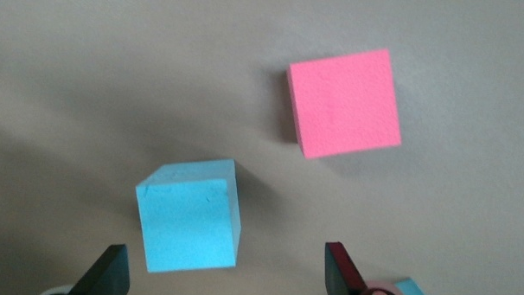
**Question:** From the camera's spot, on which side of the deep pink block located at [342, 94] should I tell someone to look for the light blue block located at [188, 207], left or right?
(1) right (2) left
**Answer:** 2

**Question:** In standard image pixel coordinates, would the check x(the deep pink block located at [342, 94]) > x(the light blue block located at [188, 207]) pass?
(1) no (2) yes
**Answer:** 2

